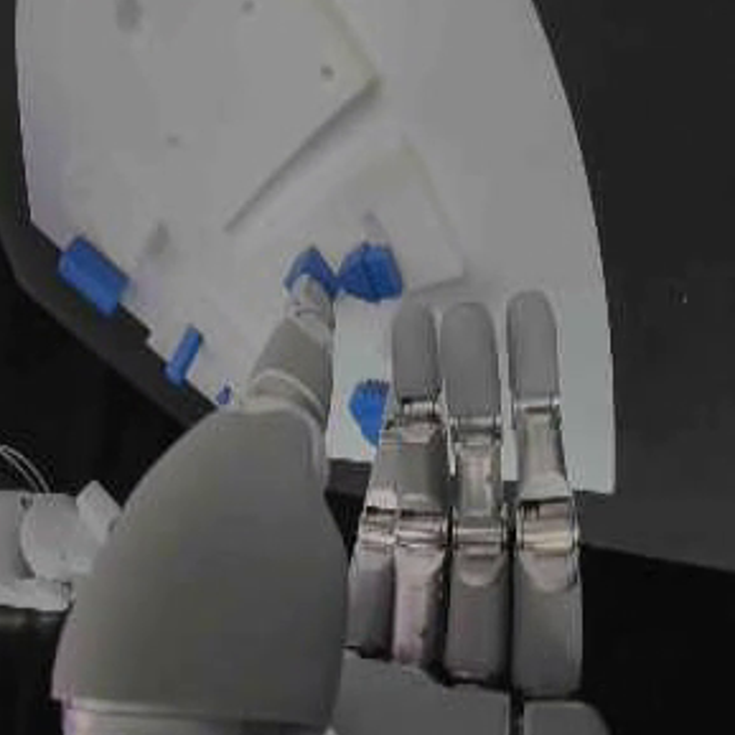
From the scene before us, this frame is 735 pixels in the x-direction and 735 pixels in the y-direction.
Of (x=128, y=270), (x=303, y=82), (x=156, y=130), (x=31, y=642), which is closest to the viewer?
(x=303, y=82)

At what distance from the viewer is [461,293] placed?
0.500ft

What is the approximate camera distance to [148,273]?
0.792ft

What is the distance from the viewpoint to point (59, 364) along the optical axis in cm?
52.1

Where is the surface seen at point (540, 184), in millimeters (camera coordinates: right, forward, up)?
(58, 105, 51)

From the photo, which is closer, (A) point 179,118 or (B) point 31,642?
(A) point 179,118

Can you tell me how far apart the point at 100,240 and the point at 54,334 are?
0.490 m

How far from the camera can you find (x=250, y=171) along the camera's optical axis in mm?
136

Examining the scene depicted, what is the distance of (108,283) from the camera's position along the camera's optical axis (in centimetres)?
24.2

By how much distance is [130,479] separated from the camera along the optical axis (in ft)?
2.171

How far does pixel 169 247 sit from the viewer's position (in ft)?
0.678

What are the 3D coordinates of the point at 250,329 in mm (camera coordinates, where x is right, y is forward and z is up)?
(-84, 240, 24)

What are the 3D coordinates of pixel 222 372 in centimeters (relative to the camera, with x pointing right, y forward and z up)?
(-13.5, 30.2, 0.0)

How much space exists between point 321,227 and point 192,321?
0.509 feet

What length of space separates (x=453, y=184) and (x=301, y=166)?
0.062m

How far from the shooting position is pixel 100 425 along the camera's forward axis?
23.57 inches

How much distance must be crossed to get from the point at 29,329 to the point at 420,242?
749mm

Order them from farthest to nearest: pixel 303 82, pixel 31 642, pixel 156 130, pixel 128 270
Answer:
1. pixel 31 642
2. pixel 128 270
3. pixel 156 130
4. pixel 303 82

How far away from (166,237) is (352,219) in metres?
0.140

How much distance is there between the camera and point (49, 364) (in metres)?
0.502

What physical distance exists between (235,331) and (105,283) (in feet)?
0.428

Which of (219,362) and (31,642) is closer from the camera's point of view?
(219,362)

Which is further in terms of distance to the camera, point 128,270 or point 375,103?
point 128,270
